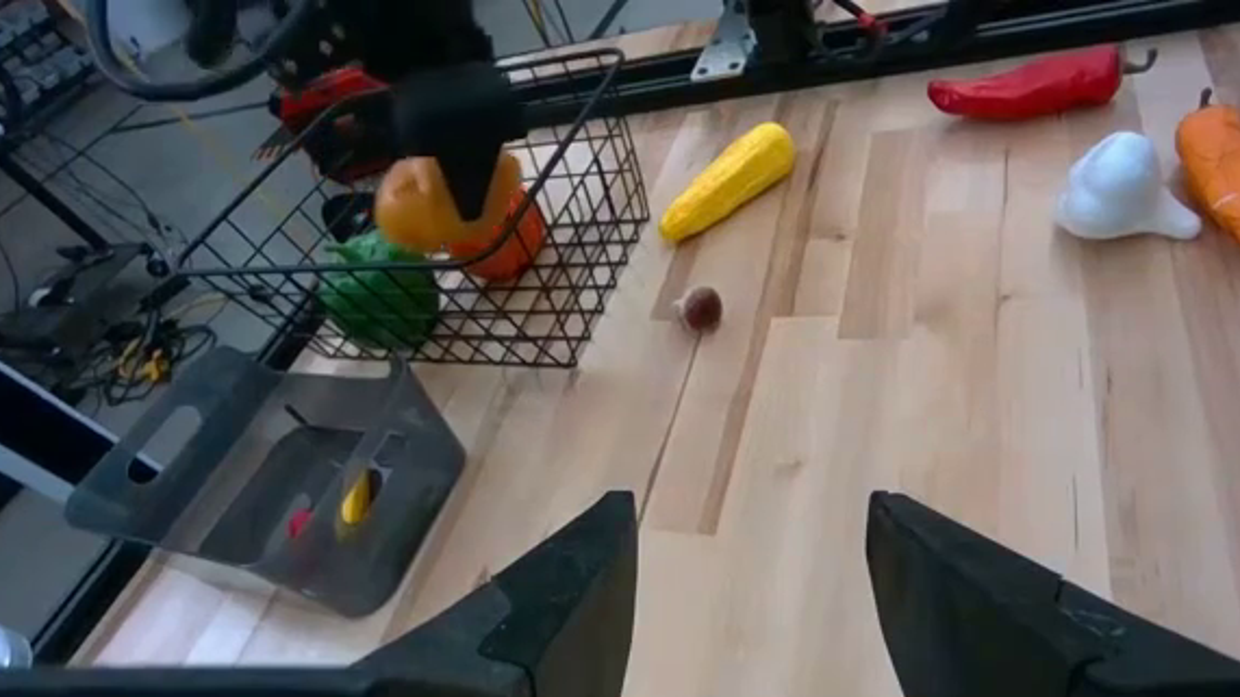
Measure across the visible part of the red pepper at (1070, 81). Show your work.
Actual size ~ 15.0 cm
Edges: (942, 108), (1152, 64)
Size in pixels = sqrt((1152 - 942)**2 + (108 - 64)**2) = 215 px
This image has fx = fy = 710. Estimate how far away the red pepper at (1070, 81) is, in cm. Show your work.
Distance from the camera = focal length * actual size / size in pixels = 710 * 15.0 / 215 = 49.5 cm
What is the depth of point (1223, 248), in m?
0.378
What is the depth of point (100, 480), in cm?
42.1
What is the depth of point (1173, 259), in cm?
38.4
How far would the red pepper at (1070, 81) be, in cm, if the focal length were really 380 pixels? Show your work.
Distance from the camera = focal length * actual size / size in pixels = 380 * 15.0 / 215 = 26.5 cm
